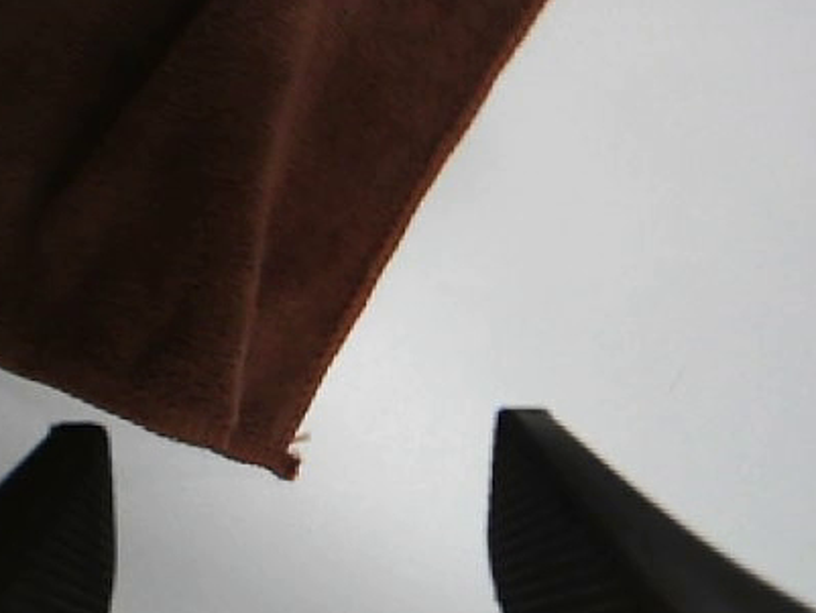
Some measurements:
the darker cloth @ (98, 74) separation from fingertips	3.6 inches
